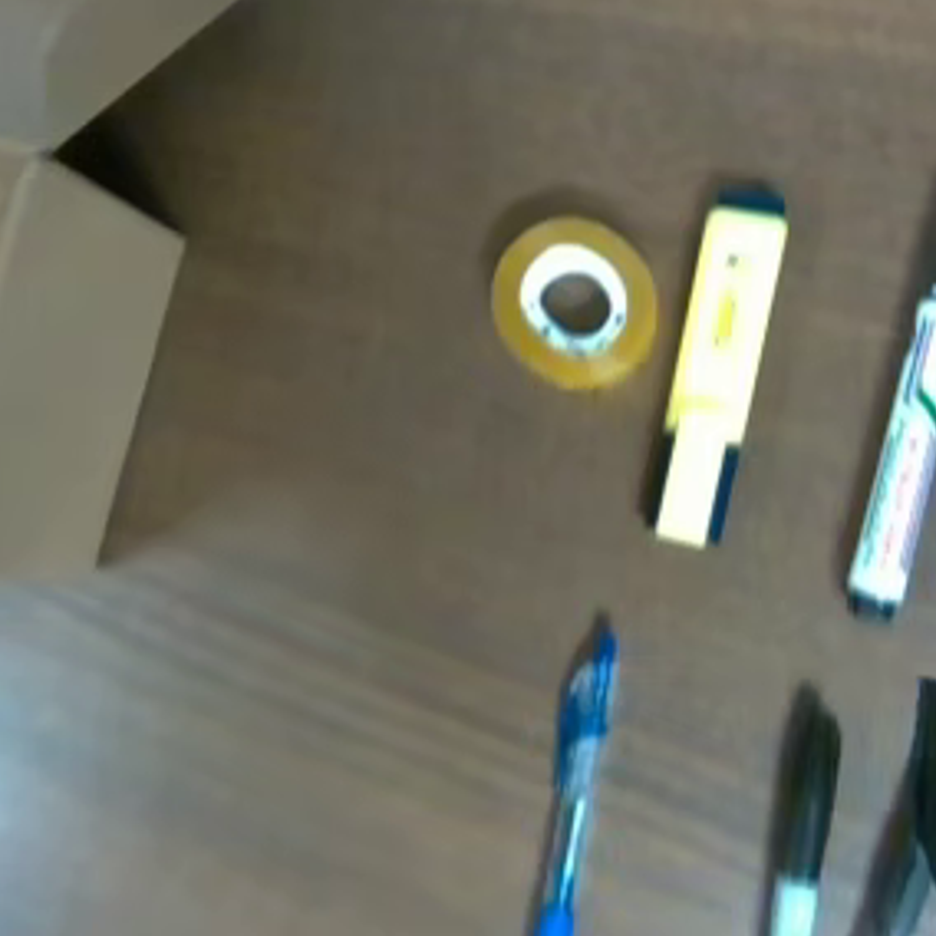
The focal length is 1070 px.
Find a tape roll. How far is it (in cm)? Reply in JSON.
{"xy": [565, 248], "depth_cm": 36.3}
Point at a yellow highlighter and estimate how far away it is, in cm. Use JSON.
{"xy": [749, 219], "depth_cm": 35.1}
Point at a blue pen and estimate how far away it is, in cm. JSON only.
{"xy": [581, 733], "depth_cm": 34.8}
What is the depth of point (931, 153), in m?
0.35
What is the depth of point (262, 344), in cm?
40.7
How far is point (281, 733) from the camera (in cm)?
38.1
